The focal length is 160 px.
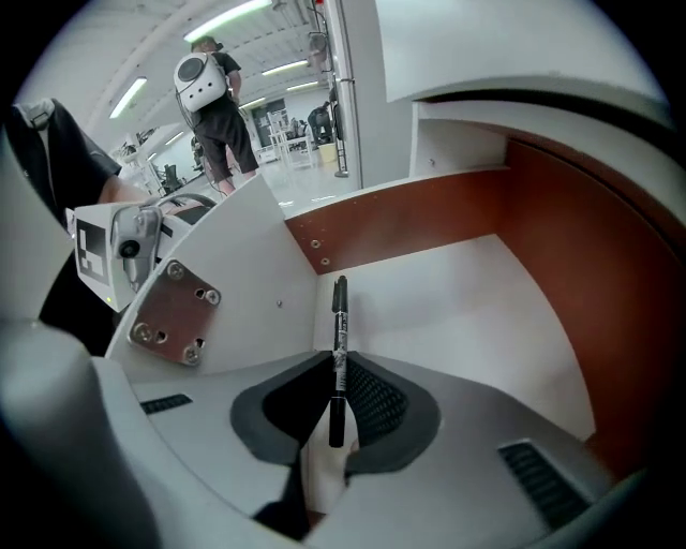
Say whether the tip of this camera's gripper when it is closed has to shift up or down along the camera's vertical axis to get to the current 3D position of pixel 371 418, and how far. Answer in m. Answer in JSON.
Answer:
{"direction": "down", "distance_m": 0.027}

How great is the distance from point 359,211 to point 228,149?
1.596 m

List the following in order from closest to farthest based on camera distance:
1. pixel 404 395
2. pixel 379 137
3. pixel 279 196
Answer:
pixel 404 395 → pixel 379 137 → pixel 279 196

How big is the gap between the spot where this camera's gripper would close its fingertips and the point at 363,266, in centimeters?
12.7

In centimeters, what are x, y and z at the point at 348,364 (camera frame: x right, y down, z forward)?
(0.5, 5.9, 9.8)

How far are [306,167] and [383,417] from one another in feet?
9.096

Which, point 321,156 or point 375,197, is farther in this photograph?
point 321,156

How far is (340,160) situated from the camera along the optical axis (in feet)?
5.427

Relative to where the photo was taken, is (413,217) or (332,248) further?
(332,248)

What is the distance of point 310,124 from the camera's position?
11.194 ft

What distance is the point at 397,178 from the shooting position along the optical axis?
85.3 centimetres

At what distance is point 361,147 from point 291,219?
84.2cm

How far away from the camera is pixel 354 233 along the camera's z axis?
0.576 ft

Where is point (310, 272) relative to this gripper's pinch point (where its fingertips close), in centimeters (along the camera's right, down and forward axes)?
(-3.2, -5.4, 9.5)

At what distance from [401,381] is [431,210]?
0.529 feet

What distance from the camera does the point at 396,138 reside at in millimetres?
686

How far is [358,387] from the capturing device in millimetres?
86

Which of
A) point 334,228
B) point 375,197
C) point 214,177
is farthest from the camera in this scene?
point 214,177

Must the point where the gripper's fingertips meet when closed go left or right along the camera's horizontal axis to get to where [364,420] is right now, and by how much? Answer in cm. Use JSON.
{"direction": "right", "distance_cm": 2.1}

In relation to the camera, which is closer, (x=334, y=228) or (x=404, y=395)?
(x=404, y=395)

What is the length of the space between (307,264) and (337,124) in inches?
77.65

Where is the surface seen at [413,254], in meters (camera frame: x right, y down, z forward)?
(0.092, -0.024, 0.197)

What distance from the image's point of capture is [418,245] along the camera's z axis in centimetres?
18.9

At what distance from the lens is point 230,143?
950 millimetres

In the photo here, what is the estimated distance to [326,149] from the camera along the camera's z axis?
7.322 ft

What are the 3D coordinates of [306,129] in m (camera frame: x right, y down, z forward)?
(-0.956, -3.890, 3.465)

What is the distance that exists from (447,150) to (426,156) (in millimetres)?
26
